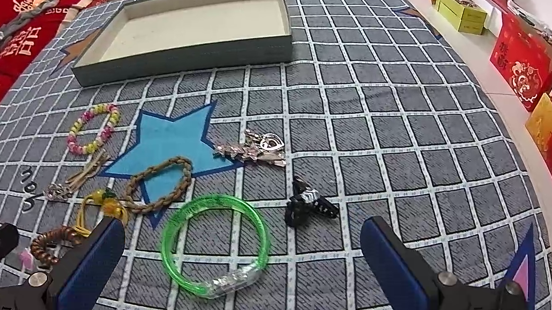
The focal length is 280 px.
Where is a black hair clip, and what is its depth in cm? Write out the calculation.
Pixel: (305, 201)
Edges: (292, 226), (319, 192)
Size in pixels = √((319 − 292)² + (226 − 192)²) = 43 px
Real size ≈ 3.0 cm
Depth = focal length × real size ÷ size in pixels = 280 × 3.0 ÷ 43 = 19.5 cm
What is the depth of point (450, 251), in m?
0.15
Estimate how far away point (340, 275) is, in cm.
15.9
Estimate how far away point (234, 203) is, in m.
0.19
